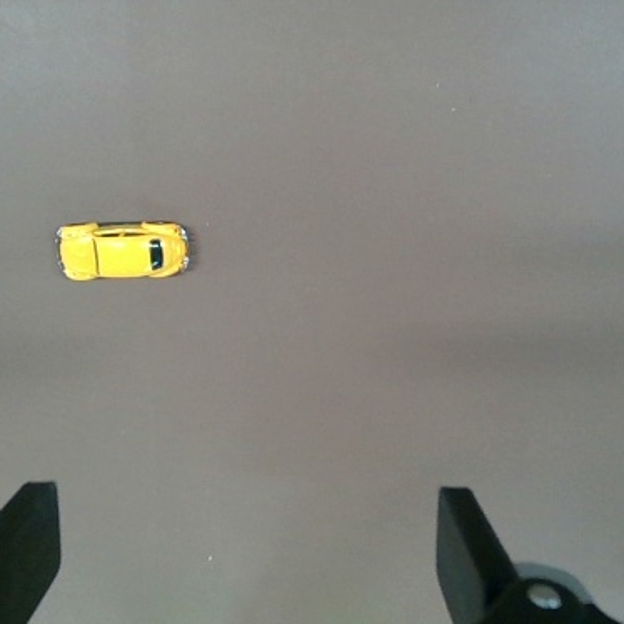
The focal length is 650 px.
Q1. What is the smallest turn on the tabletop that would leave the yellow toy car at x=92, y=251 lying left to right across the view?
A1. approximately 2°

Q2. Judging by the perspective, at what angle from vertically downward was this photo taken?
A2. approximately 18°

